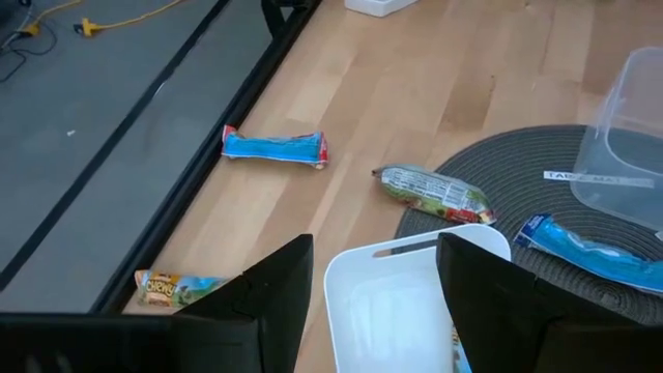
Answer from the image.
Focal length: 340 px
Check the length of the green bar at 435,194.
about 12.3 cm
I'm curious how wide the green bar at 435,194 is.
about 4.0 cm
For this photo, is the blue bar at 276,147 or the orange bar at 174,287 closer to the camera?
the orange bar
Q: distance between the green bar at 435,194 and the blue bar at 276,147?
about 18.5 cm
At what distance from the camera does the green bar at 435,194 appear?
about 34.0 cm
